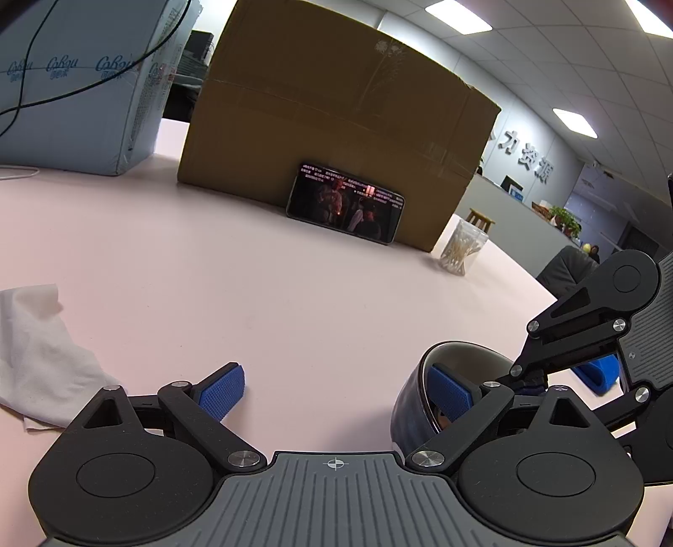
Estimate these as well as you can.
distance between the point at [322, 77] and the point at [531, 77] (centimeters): 399.2
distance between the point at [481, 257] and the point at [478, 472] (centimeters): 64.5
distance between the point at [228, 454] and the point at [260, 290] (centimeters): 17.9
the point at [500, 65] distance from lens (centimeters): 275.7
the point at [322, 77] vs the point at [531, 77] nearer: point at [322, 77]
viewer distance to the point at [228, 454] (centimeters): 6.2
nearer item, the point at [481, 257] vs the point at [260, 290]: point at [260, 290]
